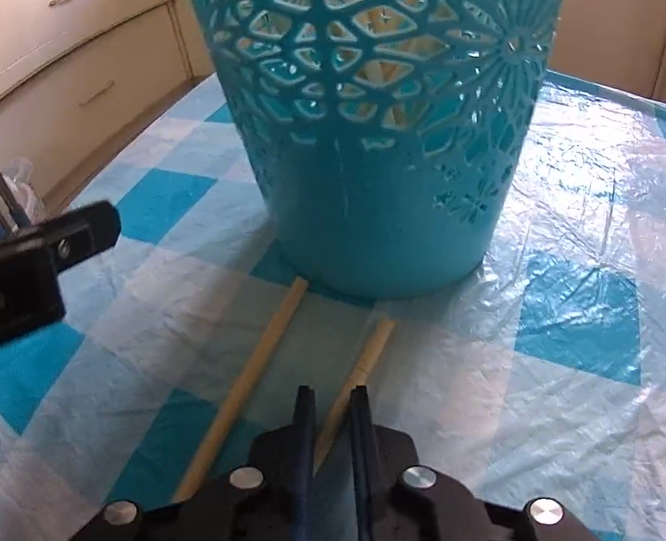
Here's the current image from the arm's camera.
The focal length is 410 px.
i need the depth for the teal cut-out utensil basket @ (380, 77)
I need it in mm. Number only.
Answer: 83
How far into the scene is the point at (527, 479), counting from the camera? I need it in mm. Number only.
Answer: 103
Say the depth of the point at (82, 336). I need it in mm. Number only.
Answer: 154
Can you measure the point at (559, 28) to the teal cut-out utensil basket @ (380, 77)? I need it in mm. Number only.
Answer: 1016
